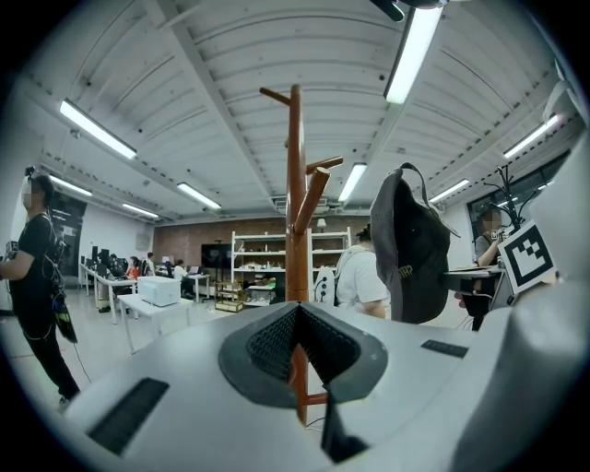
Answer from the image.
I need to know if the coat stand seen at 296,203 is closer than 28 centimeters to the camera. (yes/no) Yes
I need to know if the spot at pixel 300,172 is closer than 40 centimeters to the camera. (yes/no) Yes
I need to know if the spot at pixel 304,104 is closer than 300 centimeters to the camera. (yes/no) Yes
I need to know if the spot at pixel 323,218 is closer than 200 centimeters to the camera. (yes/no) No
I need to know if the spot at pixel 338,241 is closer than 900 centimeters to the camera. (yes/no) Yes
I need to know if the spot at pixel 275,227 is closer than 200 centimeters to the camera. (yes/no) No
